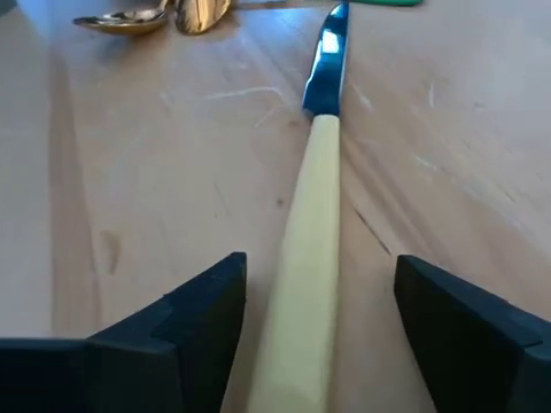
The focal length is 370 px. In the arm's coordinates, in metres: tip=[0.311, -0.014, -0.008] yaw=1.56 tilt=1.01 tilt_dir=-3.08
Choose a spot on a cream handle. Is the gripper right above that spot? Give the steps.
Cream handle: at (313, 230)
Spot straight below the gripper: (323, 275)
Offset right in the picture ≈ -0.002 m
Offset up in the picture ≈ 0.006 m
Picture right, in the arm's axes = (cos(yaw), sin(yaw)) = (cos(1.56), sin(1.56)) = (0.011, 1.000)
Picture up, in the arm's axes = (-sin(yaw), cos(yaw)) = (-1.000, 0.011)
Move = offset right * picture right + offset up * picture up = -0.002 * (0.011, 1.000) + 0.006 * (-1.000, 0.011) = (-0.006, -0.002) m
Target = tip + move = (0.311, -0.014) + (-0.006, -0.002) = (0.305, -0.016) m
Distance to move = sqrt((-0.006)^2 + (-0.002)^2) = 0.006 m
Lined up (within 0.02 m)? 0.006 < 0.02, so yes
